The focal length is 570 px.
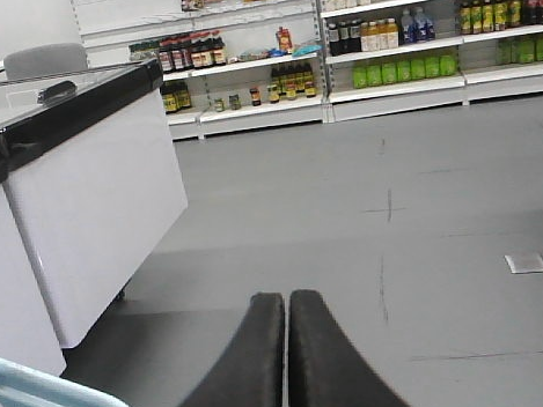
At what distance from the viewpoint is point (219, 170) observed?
3.362m

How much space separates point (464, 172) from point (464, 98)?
122.2 cm

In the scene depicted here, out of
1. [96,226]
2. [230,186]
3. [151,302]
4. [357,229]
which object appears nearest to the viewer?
[96,226]

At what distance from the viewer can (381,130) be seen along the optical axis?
11.593 feet

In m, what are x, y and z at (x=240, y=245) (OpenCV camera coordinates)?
(-0.130, 0.176, 2.383)

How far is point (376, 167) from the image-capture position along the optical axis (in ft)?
9.695

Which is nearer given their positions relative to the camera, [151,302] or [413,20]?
[151,302]

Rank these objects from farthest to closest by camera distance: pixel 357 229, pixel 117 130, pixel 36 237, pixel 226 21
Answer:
pixel 226 21
pixel 357 229
pixel 117 130
pixel 36 237

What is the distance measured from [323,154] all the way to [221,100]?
1.172 meters

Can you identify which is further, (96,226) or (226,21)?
(226,21)

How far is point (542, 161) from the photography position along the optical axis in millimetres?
2638

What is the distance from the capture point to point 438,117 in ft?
11.737

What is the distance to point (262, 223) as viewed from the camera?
255.3cm

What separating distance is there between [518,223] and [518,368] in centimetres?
82.1

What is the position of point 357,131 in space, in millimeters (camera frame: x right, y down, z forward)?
(545, -461, 3621)

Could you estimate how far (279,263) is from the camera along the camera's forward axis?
7.162ft

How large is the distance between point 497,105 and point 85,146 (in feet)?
9.619

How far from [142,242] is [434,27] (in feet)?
9.901

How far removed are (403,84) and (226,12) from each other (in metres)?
1.377

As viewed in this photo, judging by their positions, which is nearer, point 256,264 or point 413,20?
point 256,264

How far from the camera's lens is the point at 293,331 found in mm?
102

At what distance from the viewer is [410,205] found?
96.70 inches

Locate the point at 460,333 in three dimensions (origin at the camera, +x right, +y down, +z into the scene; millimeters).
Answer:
(530, 367, 1615)
